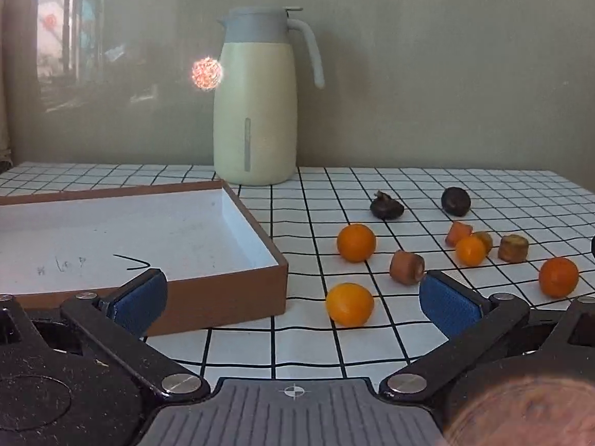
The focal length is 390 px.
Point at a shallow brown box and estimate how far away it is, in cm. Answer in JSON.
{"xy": [41, 248], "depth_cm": 35.0}
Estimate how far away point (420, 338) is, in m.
0.266
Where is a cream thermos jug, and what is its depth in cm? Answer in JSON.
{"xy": [256, 94], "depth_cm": 55.3}
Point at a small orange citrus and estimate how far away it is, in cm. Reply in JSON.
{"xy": [350, 304], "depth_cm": 27.6}
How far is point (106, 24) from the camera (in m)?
0.637
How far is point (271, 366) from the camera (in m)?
0.239
